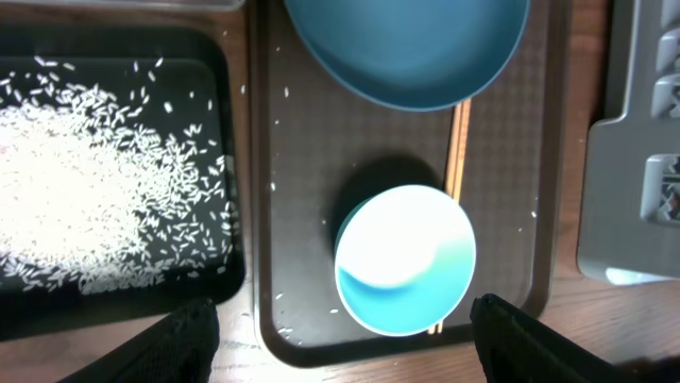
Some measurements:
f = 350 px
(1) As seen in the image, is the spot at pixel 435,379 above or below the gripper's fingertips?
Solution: Below.
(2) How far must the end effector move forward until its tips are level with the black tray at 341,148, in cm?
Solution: Approximately 20.7 cm.
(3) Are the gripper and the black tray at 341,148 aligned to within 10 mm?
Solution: No.
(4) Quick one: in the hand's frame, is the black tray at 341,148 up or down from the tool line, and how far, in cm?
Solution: Down: 2.3 cm.
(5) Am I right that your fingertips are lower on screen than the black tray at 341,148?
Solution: Yes.
